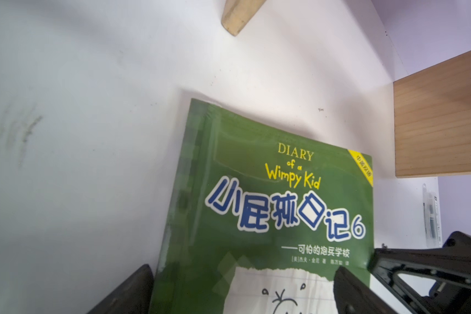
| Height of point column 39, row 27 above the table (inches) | 0 |
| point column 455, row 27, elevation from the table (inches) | 4 |
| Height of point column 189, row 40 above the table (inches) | 0 |
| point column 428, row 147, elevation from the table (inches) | 2 |
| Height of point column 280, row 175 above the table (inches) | 1 |
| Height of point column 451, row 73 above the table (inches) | 3 |
